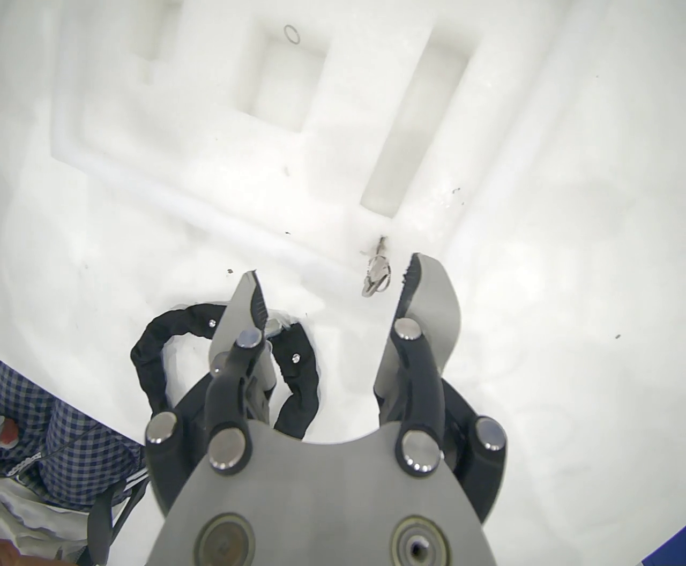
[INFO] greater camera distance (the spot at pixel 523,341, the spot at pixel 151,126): the spot at pixel 523,341
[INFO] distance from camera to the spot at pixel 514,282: 0.182 m
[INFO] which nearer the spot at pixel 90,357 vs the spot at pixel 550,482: the spot at pixel 550,482
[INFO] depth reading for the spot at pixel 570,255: 0.168 m
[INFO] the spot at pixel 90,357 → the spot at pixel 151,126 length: 0.299 m
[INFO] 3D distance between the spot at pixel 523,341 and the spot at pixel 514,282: 0.051 m
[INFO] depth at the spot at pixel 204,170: 0.167 m
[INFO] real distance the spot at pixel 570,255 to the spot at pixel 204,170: 0.260 m
